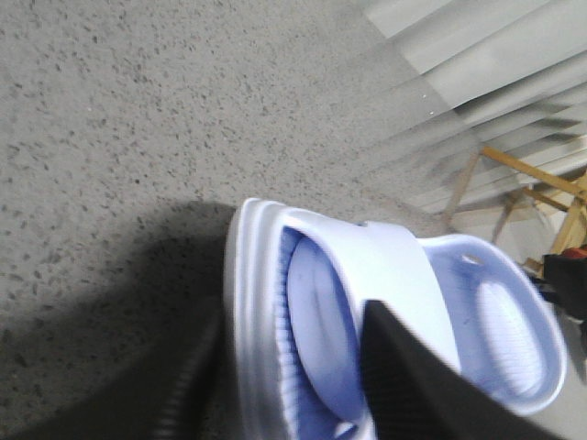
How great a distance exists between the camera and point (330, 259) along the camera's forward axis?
0.479 feet

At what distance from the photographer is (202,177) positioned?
20.1cm

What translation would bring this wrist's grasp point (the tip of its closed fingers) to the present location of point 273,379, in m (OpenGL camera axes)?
(-0.005, -0.014, -0.004)

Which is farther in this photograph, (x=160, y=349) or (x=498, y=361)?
(x=498, y=361)

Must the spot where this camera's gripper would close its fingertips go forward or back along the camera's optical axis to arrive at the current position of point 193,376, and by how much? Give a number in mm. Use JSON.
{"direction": "back", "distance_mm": 35}

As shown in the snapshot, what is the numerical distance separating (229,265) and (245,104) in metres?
0.140

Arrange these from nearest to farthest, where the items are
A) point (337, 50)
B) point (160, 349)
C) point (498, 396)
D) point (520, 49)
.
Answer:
point (160, 349) < point (498, 396) < point (337, 50) < point (520, 49)

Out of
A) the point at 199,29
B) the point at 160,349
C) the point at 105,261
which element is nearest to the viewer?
the point at 160,349

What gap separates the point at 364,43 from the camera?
1.619 ft

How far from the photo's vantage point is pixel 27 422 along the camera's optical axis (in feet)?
0.378

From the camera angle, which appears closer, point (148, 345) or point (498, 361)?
point (148, 345)

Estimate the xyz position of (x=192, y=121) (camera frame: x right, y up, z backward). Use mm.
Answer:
(-47, 37, -208)

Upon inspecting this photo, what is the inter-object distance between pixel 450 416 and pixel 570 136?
1161 millimetres

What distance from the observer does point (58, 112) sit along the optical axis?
15.2cm

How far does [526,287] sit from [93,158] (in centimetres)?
21.7

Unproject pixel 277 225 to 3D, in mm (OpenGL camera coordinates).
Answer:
(-5, -8, -147)

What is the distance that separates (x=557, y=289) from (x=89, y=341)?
0.365m

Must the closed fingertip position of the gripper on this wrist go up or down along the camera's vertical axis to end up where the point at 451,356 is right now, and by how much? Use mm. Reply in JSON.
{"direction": "down", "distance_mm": 22}

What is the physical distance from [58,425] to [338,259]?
0.309 ft

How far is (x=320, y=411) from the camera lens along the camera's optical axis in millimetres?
134

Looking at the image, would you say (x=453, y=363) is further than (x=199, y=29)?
No

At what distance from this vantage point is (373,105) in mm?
447

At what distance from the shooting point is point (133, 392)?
71 mm

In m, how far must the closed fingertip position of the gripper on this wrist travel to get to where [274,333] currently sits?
0.010

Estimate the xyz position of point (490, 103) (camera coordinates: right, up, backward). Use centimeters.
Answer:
(36.6, 18.5, -85.0)

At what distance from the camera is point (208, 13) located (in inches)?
9.88

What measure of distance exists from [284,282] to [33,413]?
0.076m
